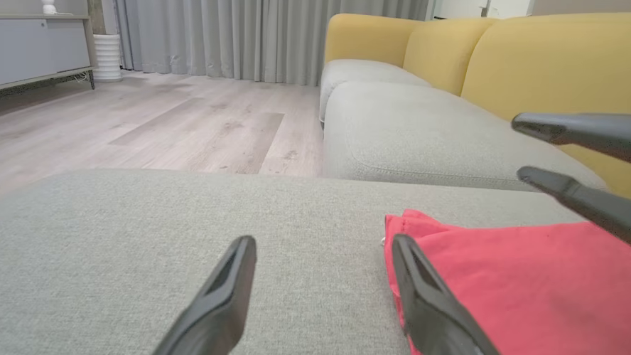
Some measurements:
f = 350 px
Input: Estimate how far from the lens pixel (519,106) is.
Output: Approx. 1112 mm
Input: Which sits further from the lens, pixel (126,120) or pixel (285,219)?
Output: Pixel (126,120)
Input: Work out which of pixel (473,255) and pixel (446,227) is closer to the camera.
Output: Pixel (473,255)
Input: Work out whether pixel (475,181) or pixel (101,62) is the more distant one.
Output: Pixel (101,62)
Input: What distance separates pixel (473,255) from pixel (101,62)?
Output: Approx. 3355 mm
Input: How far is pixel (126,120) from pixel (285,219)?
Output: Approx. 1969 mm
